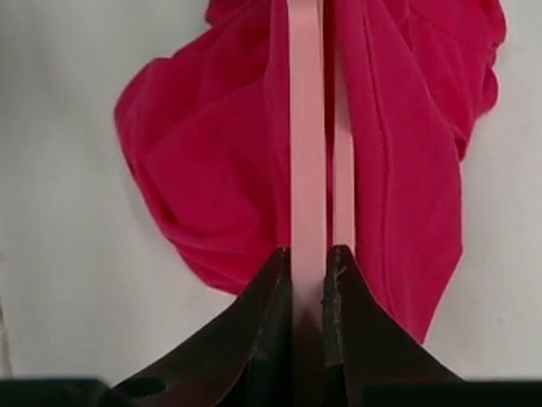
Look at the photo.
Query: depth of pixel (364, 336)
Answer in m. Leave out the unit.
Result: 0.092
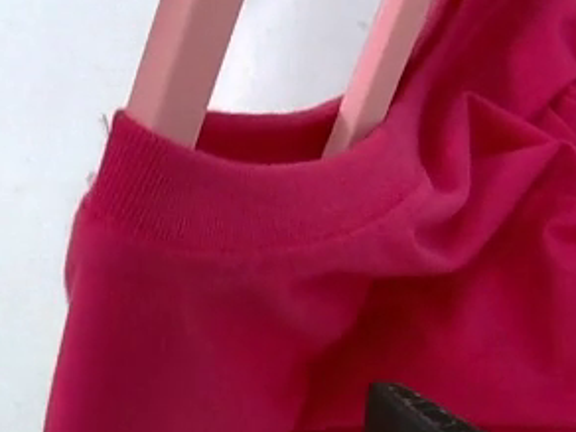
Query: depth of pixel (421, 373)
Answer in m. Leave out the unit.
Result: 0.273
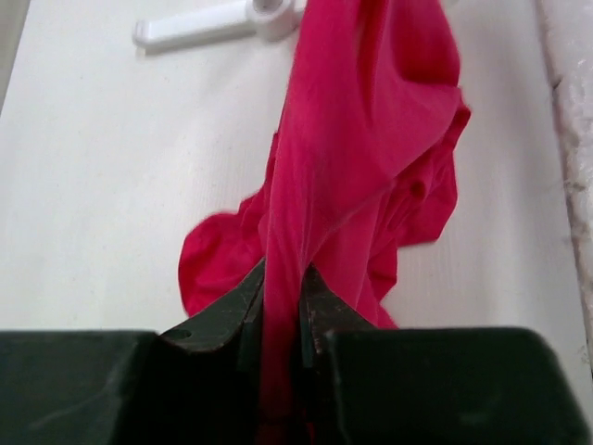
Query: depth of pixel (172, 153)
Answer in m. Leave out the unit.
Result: 0.416
